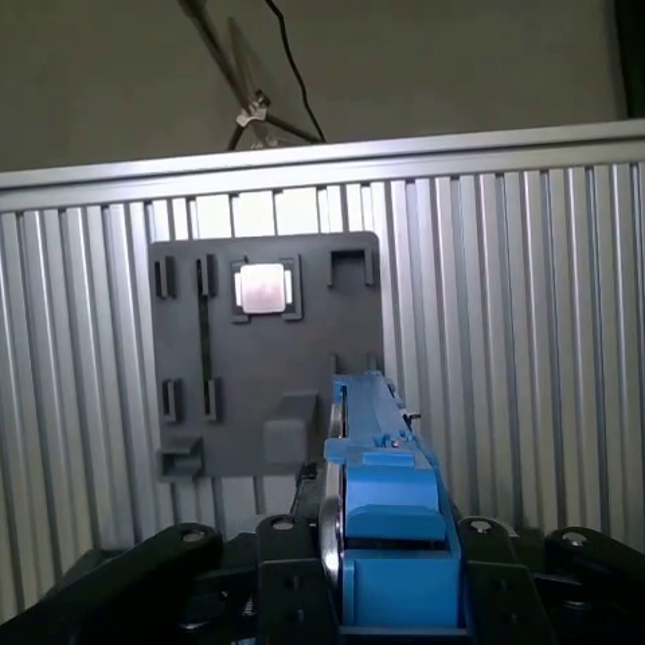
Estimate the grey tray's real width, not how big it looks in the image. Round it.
20 cm.
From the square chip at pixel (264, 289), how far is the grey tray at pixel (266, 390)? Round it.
9 cm.
